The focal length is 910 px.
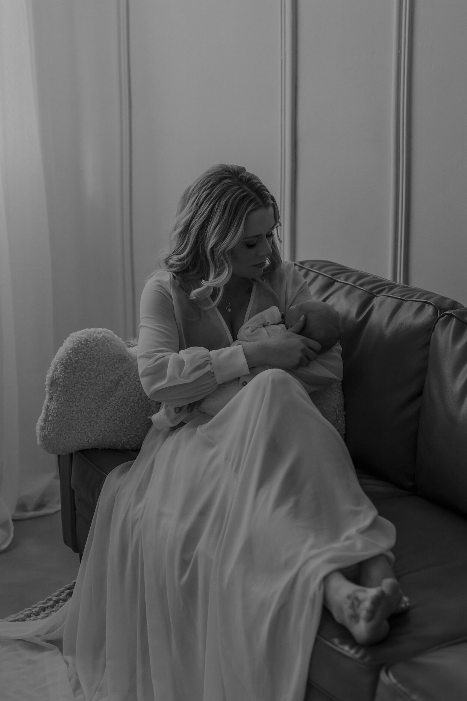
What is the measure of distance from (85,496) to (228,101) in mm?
1438

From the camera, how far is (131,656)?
192 cm

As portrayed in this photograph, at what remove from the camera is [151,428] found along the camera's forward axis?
2.22 metres

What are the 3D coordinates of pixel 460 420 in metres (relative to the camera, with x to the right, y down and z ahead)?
(0.48, 0.15, 1.90)

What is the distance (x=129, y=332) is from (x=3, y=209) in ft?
2.50

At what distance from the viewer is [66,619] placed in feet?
7.00

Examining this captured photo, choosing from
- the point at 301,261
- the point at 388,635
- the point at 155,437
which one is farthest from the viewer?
the point at 301,261

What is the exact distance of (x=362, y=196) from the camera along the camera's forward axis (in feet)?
8.42

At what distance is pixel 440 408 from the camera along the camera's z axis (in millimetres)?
1959

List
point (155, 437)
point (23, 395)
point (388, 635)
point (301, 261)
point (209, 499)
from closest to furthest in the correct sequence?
point (388, 635), point (209, 499), point (155, 437), point (301, 261), point (23, 395)

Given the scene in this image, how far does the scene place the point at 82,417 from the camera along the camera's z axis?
2.24 metres

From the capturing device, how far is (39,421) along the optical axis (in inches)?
90.1

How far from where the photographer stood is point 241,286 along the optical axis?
228 centimetres

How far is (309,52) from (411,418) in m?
1.21

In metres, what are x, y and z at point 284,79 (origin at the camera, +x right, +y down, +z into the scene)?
(0.15, -0.82, 2.75)

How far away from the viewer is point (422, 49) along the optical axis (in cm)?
231

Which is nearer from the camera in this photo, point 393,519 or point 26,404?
point 393,519

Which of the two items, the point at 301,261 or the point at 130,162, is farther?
the point at 130,162

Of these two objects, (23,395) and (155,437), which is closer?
(155,437)

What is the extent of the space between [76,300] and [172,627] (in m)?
1.82

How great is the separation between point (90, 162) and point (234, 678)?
2262mm

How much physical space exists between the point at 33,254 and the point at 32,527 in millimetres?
908

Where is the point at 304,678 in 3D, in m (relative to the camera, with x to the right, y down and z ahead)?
(0.12, 0.55, 1.50)
